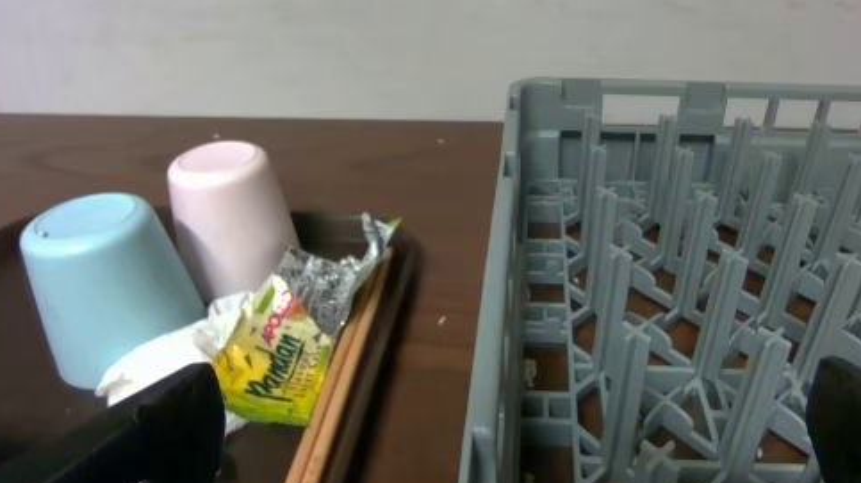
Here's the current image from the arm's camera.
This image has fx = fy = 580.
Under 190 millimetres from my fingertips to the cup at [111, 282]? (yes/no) no
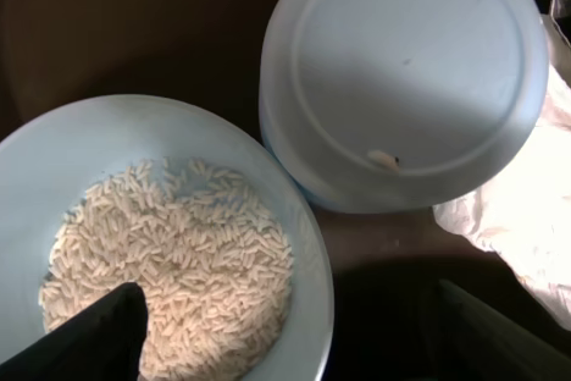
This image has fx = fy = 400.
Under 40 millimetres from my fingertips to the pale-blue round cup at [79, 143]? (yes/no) no
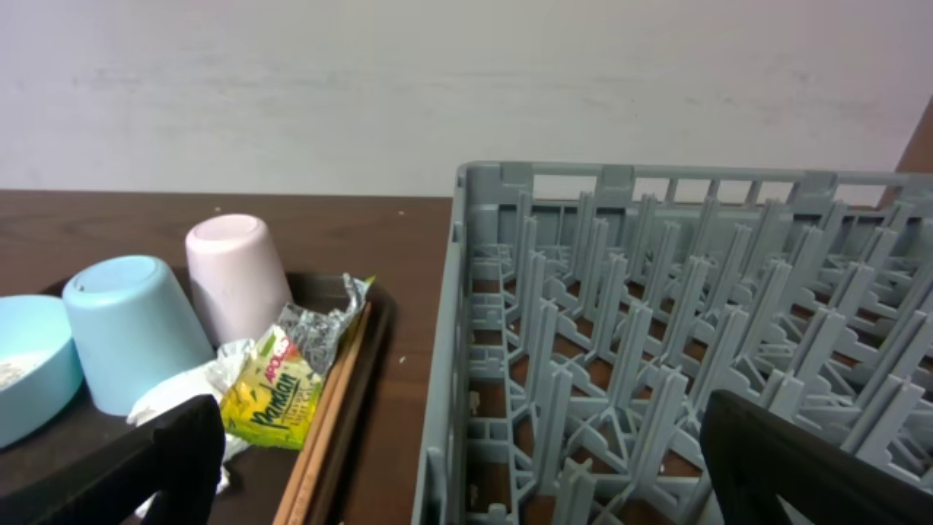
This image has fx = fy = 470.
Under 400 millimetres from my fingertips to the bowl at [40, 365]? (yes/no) yes
